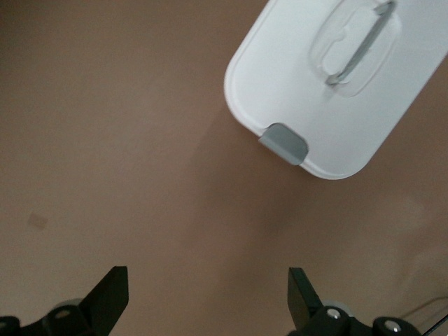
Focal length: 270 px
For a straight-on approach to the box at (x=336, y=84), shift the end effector 15.6 centimetres to the right and 16.0 centimetres up.
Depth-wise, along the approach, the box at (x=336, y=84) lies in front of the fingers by 21.0 centimetres.
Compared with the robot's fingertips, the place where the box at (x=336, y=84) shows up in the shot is higher.
